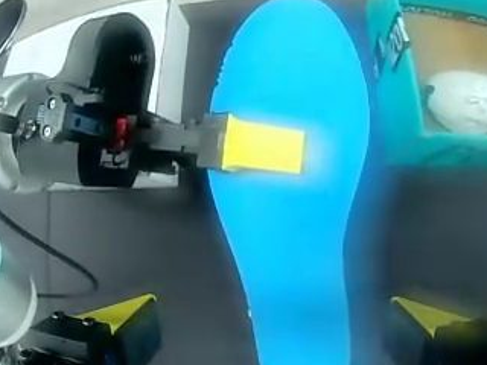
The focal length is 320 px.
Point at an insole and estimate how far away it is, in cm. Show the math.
Pixel: (289, 72)
Opposite edges: (214, 196), (352, 202)
Apparent size = √((352 - 214)² + (202 - 196)²) = 138 px
Real size ≈ 7.4 cm
Depth = focal length · real size / apparent size = 320 · 7.4 / 138 = 17.2 cm
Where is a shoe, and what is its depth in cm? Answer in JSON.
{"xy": [467, 102], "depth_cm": 39.3}
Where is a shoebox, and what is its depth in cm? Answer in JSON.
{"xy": [442, 15], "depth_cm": 47.2}
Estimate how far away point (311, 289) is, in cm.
17.1
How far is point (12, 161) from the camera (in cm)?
16.4
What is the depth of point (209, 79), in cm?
50.0
